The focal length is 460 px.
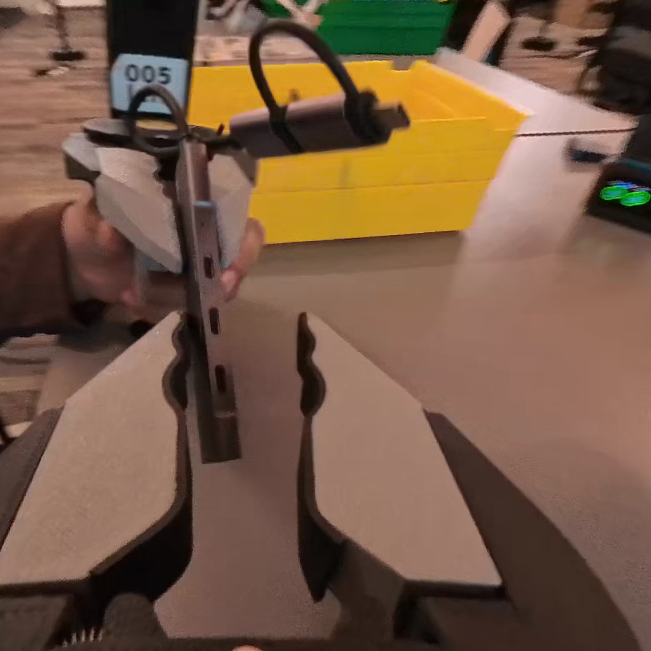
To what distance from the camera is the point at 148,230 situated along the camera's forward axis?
0.154 metres

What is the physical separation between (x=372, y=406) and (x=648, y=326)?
355 mm

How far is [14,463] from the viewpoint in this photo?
0.071m

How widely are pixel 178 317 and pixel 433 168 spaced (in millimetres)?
338

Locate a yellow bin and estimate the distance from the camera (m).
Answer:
(380, 192), 0.414 m

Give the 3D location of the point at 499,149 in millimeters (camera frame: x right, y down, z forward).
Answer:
(133, -138, 413)

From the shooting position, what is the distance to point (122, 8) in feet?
0.712

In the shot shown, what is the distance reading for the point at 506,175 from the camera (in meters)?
0.599

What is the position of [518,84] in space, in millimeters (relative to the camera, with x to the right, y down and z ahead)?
(341, -443, 976)

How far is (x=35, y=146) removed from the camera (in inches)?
105.60

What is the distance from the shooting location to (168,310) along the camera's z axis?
26.4cm

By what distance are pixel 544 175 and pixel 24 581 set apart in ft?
2.149

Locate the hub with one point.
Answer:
(213, 346)

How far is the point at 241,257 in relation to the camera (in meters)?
0.237

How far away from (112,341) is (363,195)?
0.786ft

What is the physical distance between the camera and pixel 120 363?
100 millimetres
